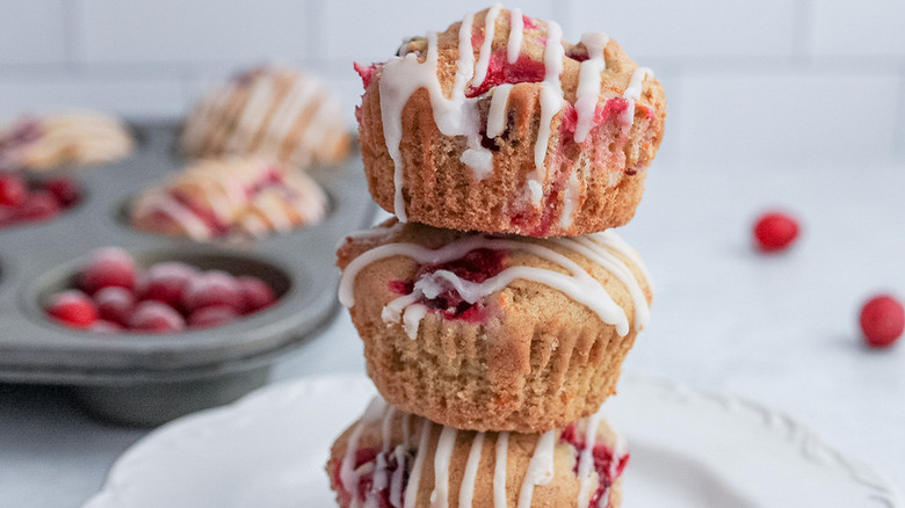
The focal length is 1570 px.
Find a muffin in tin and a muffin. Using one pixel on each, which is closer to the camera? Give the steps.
Muffin in tin: at (269, 118), depth ≈ 62.0 cm
Muffin: at (493, 321), depth ≈ 35.2 cm
Compare the depths: 35.2 < 62.0
Closer: muffin
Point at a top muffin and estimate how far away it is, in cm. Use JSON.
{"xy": [509, 128], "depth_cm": 33.9}
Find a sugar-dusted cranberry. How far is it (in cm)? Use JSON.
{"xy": [212, 291], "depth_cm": 47.8}
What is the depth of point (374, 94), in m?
0.35
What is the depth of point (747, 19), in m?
0.76
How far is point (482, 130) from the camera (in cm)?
34.1
